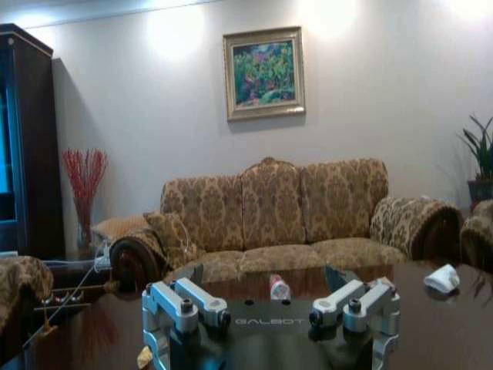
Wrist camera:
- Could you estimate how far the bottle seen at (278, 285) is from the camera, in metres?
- I'd say 0.865 metres.
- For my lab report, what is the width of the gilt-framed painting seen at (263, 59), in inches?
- I'd say 30.7 inches.
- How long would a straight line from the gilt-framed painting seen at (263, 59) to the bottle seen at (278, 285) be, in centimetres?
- I'd say 207.1 centimetres.
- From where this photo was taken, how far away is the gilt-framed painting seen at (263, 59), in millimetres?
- Close to 2528 millimetres.
